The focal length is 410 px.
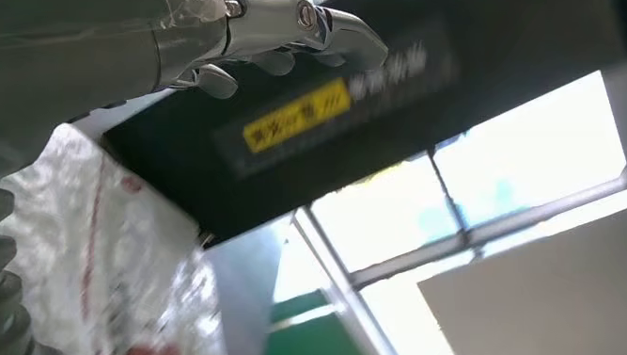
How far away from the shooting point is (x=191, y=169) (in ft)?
1.163

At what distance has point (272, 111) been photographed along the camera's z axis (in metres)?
0.326

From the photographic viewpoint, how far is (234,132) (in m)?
0.336

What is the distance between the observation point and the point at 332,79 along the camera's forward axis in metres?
0.314

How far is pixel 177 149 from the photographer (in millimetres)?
346
